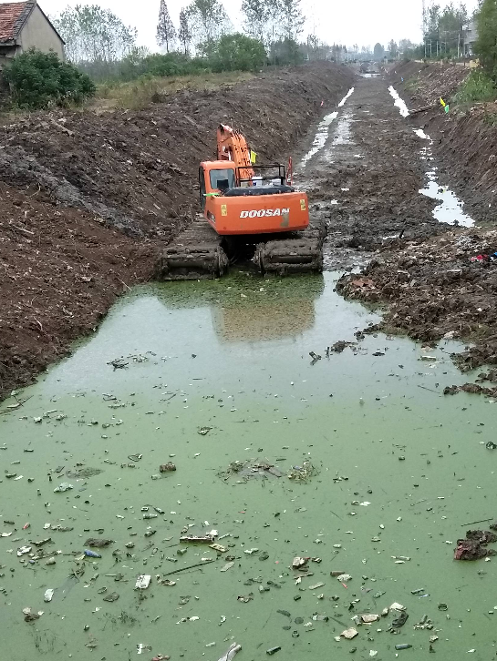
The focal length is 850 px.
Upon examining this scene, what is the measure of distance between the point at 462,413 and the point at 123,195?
12.6 m

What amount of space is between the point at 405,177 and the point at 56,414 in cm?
1733

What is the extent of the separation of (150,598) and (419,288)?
8952mm

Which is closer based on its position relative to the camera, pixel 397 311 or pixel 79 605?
pixel 79 605

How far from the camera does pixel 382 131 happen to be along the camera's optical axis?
3847 cm

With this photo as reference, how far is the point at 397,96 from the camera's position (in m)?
61.5

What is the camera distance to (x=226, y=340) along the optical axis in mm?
13287

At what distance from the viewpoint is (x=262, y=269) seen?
16.4 metres

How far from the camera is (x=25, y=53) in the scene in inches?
1134

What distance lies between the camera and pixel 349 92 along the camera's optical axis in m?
73.7

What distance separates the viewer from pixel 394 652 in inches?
236

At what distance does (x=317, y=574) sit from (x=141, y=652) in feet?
5.08

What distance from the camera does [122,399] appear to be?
11129 mm

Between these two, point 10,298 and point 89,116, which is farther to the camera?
point 89,116

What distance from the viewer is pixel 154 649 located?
6337 mm

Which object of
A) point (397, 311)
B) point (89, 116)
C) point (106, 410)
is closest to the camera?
point (106, 410)

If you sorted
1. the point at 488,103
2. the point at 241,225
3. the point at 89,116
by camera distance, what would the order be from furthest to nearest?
the point at 488,103
the point at 89,116
the point at 241,225

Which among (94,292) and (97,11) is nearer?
(94,292)

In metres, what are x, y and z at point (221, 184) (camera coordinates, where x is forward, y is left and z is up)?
(17.15, 0.52, 2.91)

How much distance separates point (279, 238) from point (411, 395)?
724 centimetres

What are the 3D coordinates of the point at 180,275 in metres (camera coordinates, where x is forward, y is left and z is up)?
(16.87, 1.31, 1.07)

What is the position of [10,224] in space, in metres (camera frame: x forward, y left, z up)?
(16.51, 4.42, 1.98)

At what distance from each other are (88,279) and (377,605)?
34.8 ft
